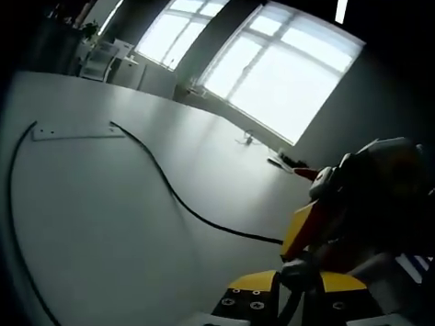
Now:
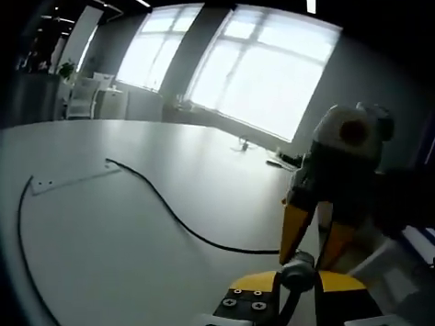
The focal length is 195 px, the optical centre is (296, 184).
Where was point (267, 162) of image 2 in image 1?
[268, 159]
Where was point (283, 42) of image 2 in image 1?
[305, 46]
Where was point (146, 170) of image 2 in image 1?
[150, 142]
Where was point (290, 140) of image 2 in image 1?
[293, 144]
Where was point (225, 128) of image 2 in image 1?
[233, 119]
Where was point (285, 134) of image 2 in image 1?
[290, 137]
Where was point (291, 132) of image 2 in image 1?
[295, 136]
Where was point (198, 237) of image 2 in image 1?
[192, 213]
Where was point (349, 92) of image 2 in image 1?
[360, 107]
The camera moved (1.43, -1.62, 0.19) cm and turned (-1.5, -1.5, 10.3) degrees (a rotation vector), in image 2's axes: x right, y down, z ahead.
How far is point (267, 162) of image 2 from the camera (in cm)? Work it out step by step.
Match in image 1: (268, 159)
Lens distortion: small
With the camera's turn undone = (268, 159) rotated by (1.5, 1.5, -10.3) degrees = (269, 159)
Disparity in y = 159 - 162 = -3 px, too small to triangulate
Depth by eye ≈ 135.1 cm
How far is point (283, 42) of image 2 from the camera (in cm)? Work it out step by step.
Match in image 1: (305, 46)
Lens distortion: too large to triangulate
Depth by eye ≈ 216.1 cm
